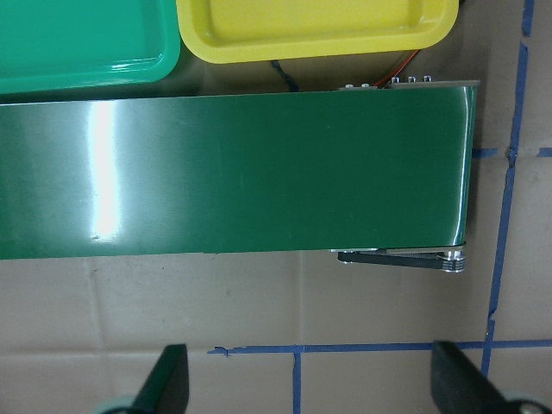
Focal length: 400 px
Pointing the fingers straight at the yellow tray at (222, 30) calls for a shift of 6.8 centimetres to the left and 21.3 centimetres up.
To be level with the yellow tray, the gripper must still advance 26.2 centimetres.
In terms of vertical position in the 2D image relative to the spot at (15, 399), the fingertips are further up.
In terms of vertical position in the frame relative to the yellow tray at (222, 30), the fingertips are further down.
